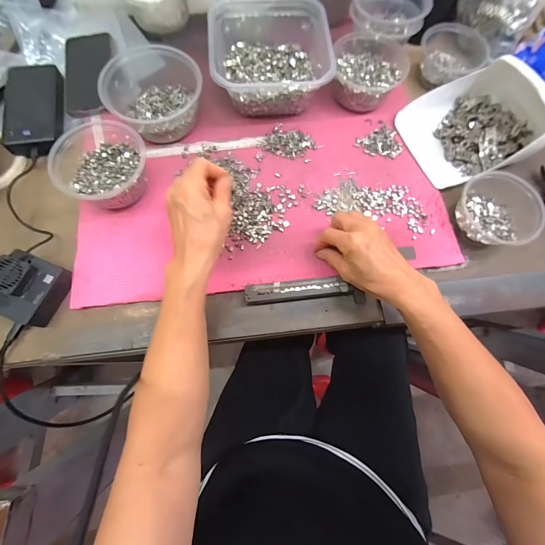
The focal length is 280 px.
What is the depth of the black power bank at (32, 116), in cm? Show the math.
Endpoints: (29, 66), (29, 157)
True span ~ 13.9 cm
Span in pixels = 157 - 66 = 91 px
Distance from the camera = focal length * true span / span in pixels = 280 * 13.9 / 91 = 42.8 cm
